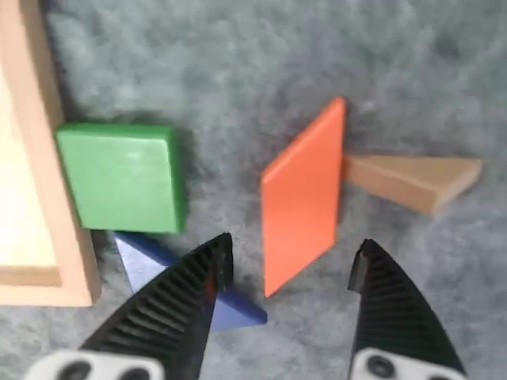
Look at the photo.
Scanning the image column by column from right to left, which do you reach first, the dark blue triangle located at <139, 257> or the orange parallelogram?
Answer: the orange parallelogram
If the photo is rotated 180 degrees, on which side of the dark blue triangle located at <139, 257> does the orange parallelogram appear, right or left?
Answer: left
Cropping away the upper part of the picture bit by bit, which of the dark blue triangle located at <139, 257> or the orange parallelogram is the last to remain?
Answer: the dark blue triangle
